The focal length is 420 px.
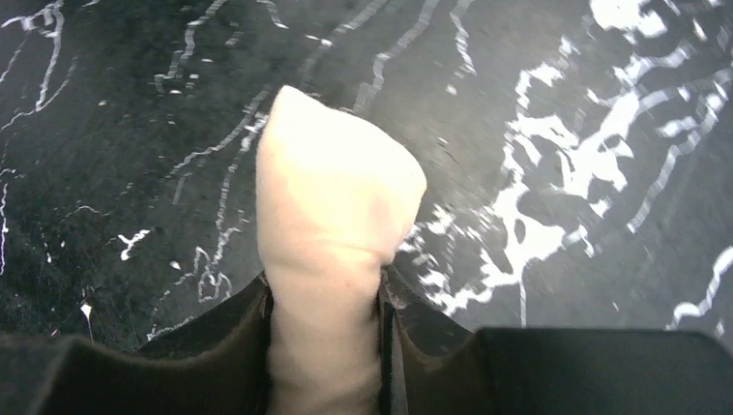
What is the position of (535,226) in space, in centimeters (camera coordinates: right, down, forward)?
(6.1, 0.7, 15.4)

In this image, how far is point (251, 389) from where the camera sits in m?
0.09

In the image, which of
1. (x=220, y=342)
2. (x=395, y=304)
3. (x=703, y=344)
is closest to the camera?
(x=703, y=344)

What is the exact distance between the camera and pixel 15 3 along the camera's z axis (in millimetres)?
157

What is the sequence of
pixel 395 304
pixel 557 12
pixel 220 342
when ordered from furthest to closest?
pixel 557 12, pixel 395 304, pixel 220 342

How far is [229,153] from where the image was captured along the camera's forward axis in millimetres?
157

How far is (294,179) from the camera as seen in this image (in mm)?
111

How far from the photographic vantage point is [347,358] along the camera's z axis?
10.5cm

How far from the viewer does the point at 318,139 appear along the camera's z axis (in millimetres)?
115

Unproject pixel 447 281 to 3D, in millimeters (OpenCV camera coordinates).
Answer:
(30, 28, 157)

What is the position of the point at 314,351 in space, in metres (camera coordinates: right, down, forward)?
(-0.013, 0.037, 0.105)

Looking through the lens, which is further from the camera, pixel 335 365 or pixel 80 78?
pixel 80 78

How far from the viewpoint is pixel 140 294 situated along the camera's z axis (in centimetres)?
16.3

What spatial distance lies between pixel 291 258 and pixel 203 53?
0.09 m

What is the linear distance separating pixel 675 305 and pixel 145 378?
0.574 feet

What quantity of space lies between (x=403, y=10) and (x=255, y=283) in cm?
10.7

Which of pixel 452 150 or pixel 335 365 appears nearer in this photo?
pixel 335 365

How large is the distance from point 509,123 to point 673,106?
0.06m

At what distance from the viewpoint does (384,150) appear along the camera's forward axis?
12.5 cm

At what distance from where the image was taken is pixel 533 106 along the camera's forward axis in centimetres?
15.0

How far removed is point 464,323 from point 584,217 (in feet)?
0.19

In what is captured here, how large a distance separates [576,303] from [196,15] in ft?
0.58

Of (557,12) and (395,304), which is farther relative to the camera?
(557,12)
